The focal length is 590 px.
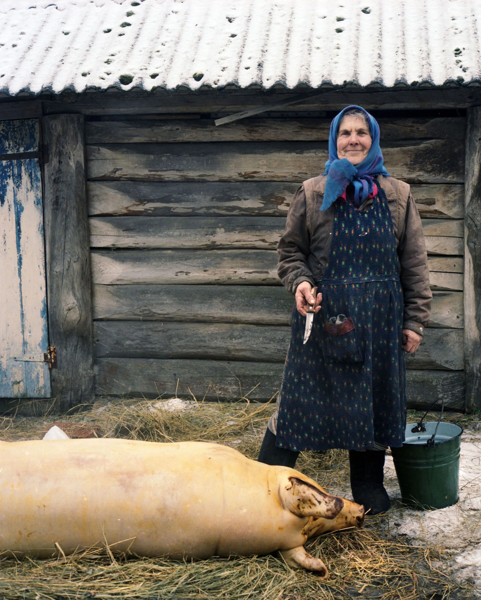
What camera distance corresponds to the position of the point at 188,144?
4707 millimetres

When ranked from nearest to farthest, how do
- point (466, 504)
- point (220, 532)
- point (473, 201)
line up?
1. point (220, 532)
2. point (466, 504)
3. point (473, 201)

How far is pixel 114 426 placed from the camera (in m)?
4.34

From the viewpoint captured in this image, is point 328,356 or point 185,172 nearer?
point 328,356

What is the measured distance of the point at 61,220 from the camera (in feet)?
15.7

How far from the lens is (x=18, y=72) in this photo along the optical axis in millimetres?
4418

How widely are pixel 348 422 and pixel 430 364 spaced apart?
6.85 feet

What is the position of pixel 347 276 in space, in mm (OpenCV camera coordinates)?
(500, -111, 2736)

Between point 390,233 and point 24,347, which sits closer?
point 390,233

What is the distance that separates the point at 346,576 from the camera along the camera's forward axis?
244cm

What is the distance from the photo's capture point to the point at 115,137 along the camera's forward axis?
4770 mm

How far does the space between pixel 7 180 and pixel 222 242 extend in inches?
73.9

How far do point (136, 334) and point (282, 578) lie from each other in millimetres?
2903

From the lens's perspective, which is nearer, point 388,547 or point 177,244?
point 388,547

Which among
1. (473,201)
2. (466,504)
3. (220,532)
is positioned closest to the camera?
(220,532)

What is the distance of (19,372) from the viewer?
5.03 m

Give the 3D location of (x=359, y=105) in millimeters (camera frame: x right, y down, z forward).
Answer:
(880, -1437, 4336)

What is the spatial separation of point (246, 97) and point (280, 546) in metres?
3.22

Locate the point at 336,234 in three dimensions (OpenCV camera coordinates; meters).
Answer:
(0.45, -0.31, 2.74)

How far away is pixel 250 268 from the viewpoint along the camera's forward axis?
4.72 meters

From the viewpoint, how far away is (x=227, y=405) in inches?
187

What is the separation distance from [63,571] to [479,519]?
200 centimetres

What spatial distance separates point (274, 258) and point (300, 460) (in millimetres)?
1638
